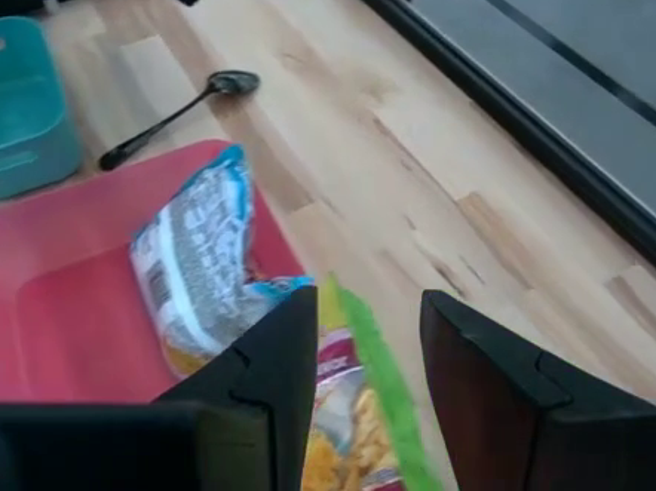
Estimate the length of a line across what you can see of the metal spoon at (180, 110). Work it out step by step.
Physical size ≈ 15.7 cm
Edge pixels: (101, 156), (250, 72)
Size in pixels = √((250 - 101)² + (156 - 72)²) = 171 px
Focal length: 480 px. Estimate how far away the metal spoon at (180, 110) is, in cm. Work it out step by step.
Depth = focal length · physical size / size in pixels = 480 · 15.7 / 171 = 44.1 cm
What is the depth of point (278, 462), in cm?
6.3
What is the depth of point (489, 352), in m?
0.072
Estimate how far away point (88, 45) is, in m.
0.490
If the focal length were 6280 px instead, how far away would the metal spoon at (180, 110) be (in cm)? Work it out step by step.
Depth = focal length · physical size / size in pixels = 6280 · 15.7 / 171 = 576.6 cm
